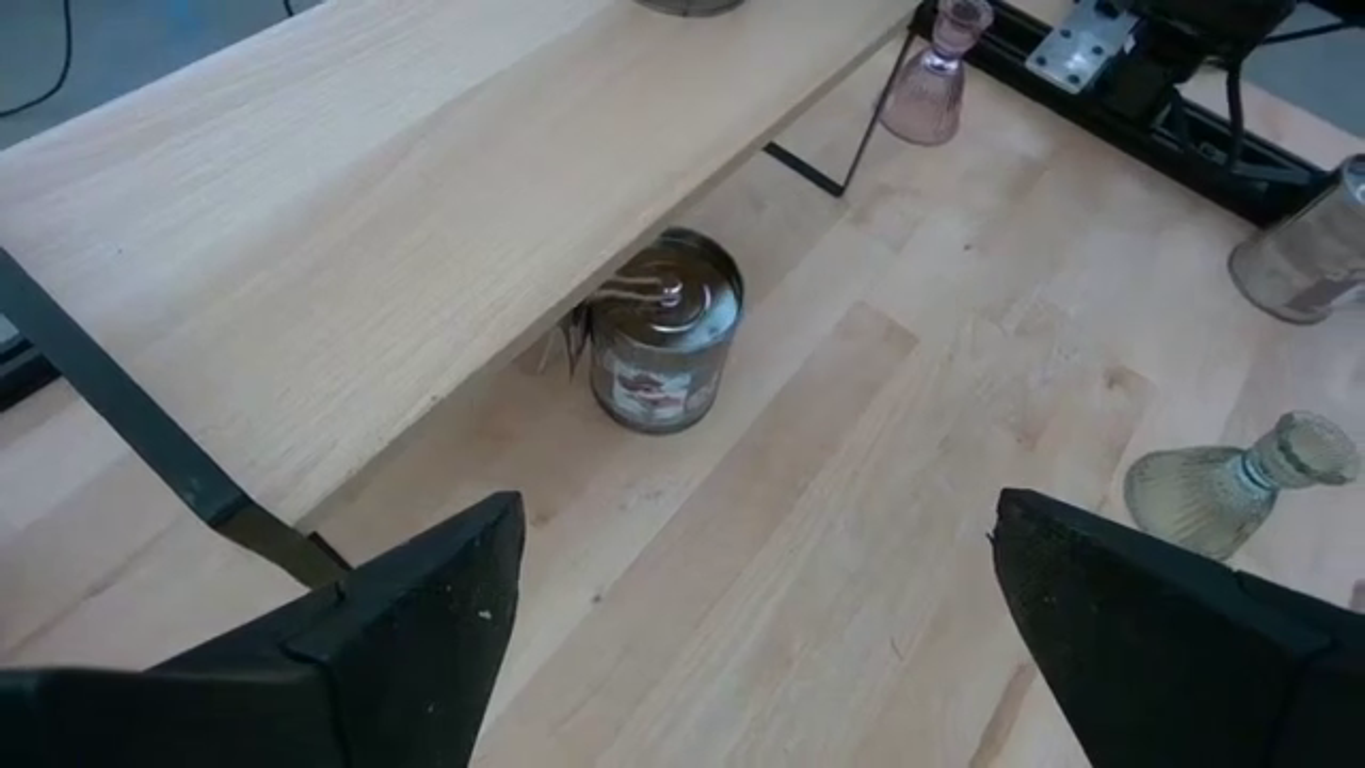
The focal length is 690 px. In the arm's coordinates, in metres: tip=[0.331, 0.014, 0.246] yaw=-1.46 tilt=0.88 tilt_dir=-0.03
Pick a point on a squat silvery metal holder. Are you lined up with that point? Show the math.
Squat silvery metal holder: pixel (664, 331)
Going straight down, the gripper lands at: (620, 695)
Error right in the picture ≈ 0.005 m
Error up in the picture ≈ 0.148 m
Picture right, in the arm's axes = (cos(yaw), sin(yaw)) = (cos(-1.46), sin(-1.46)) = (0.111, -0.994)
Picture up, in the arm's axes = (-sin(yaw), cos(yaw)) = (0.994, 0.111)
Move = error right * picture right + error up * picture up = 0.005 * (0.111, -0.994) + 0.148 * (0.994, 0.111) = (0.148, 0.011) m
Target = tip + move = (0.331, 0.014) + (0.148, 0.011) = (0.479, 0.025) m
Length of the move = sqrt(0.148^2 + 0.011^2) = 0.148 m
Lined up (within 0.02 m)? 0.148 >= 0.02, so no
